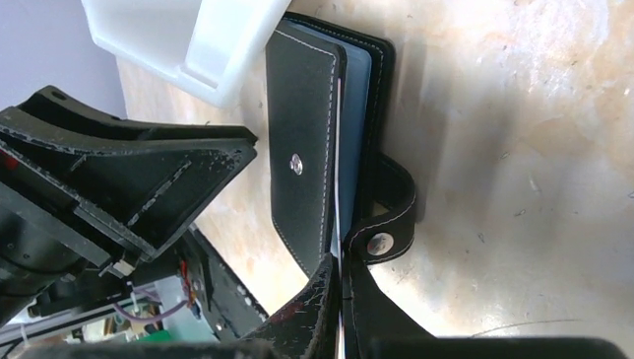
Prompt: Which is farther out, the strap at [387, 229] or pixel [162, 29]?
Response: pixel [162, 29]

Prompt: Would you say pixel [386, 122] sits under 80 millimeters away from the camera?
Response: No

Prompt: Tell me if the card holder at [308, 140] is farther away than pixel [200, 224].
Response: No

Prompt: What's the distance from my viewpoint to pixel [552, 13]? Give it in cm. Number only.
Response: 10.0

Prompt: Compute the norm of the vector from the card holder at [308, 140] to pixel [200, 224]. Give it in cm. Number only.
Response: 31.6

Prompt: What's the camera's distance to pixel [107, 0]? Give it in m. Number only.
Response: 0.212

